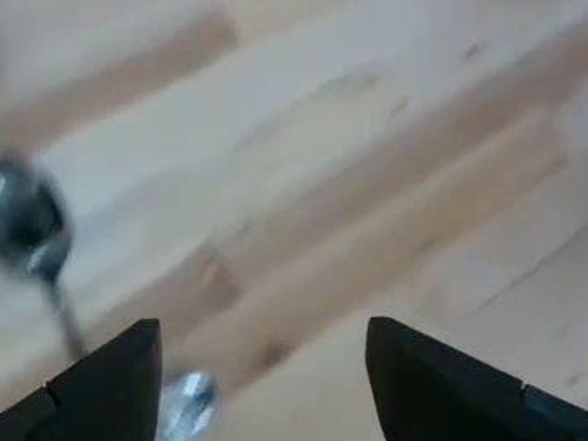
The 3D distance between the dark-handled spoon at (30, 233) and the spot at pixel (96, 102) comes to 8.9cm.
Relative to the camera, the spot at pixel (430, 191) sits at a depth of 37.2cm.
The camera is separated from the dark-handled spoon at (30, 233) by 25.9cm.
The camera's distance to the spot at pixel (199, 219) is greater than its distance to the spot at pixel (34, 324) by 4.3cm.
